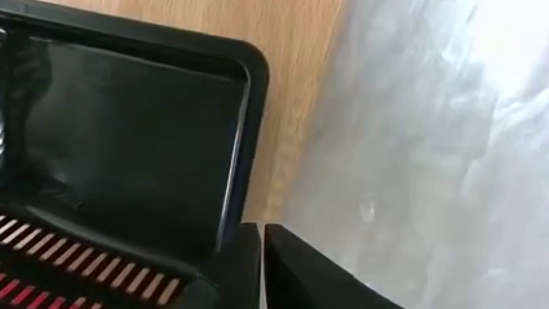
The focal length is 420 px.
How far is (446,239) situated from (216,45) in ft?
0.469

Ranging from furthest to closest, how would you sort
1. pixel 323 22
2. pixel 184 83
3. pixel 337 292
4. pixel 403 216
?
1. pixel 403 216
2. pixel 184 83
3. pixel 323 22
4. pixel 337 292

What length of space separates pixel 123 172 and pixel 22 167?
57mm

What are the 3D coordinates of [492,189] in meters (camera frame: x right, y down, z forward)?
(0.093, 0.015, 0.191)

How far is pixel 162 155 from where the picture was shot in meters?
0.183

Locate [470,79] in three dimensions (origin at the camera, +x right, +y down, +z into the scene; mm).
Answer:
(79, -30, 181)

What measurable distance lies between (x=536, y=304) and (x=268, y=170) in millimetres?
137

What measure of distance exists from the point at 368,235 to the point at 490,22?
4.06 inches

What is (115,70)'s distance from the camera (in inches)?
7.00

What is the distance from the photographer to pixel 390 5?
0.180 m

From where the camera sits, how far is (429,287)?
207 millimetres

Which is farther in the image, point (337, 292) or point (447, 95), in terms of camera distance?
point (447, 95)

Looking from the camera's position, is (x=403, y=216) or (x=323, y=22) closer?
(x=323, y=22)

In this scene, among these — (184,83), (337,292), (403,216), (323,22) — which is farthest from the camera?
(403,216)

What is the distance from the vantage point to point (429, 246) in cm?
20.2

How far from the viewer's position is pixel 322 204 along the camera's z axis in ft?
0.680

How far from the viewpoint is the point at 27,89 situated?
0.612 ft

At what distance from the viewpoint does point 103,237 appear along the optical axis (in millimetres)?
191

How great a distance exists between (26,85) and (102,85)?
0.135 ft

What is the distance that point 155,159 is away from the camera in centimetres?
18.4

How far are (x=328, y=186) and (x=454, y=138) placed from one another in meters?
0.057

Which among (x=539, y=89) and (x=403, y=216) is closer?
(x=539, y=89)

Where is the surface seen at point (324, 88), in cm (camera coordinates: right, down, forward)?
(2.2, -3.0, 19.4)
